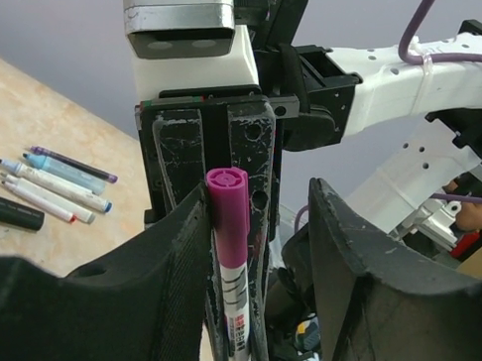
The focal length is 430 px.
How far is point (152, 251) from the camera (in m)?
0.085
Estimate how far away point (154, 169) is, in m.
0.214
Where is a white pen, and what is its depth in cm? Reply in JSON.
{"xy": [84, 215], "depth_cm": 49.7}
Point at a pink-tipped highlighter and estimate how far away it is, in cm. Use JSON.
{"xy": [225, 179], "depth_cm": 13.4}
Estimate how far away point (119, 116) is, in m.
0.768
